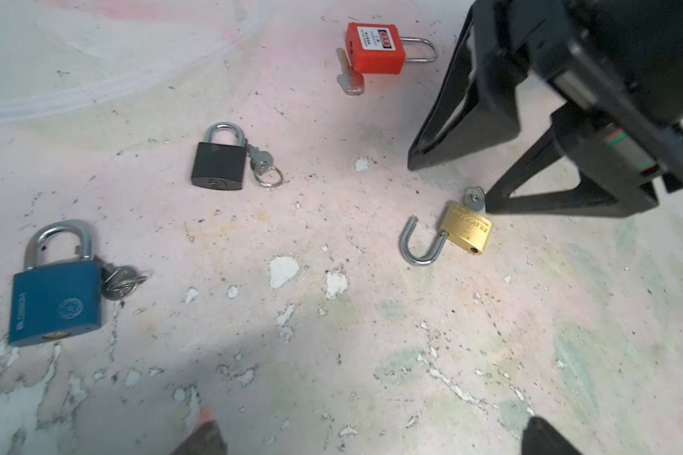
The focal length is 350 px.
Q1. Quick check: is the black padlock at pixel x=220, y=161 more than 6 cm wide? (yes/no)
A1. No

Q2. With respect to the camera, is the blue padlock at pixel x=55, y=292 moved farther or closer when it's brought to the red safety padlock at pixel x=377, y=54?
A2. farther

Q3. To reach the red safety padlock at pixel x=377, y=54, does the black padlock at pixel x=220, y=161 need to go left or right, judging by the image?
A3. right

